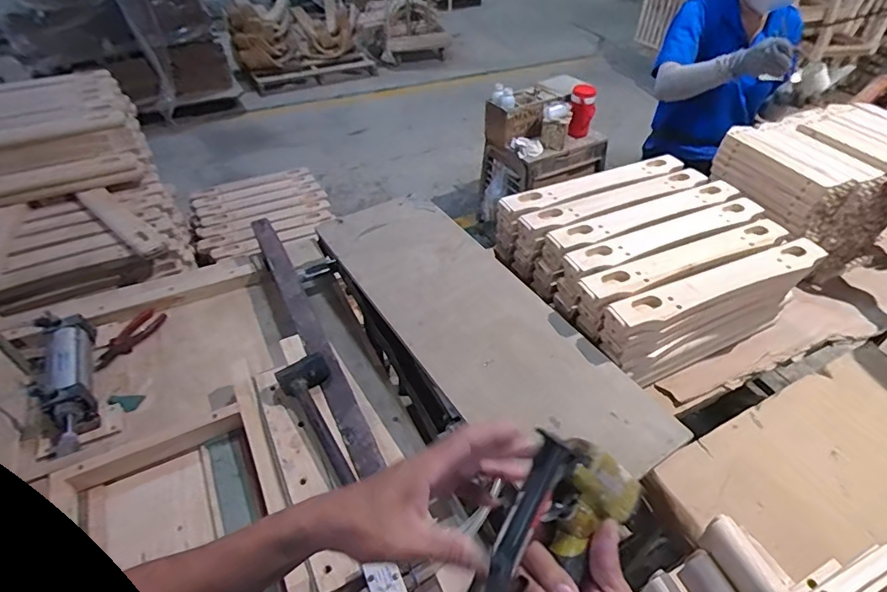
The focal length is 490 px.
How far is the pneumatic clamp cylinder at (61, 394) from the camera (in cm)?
85.2
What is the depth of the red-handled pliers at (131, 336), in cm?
98.4
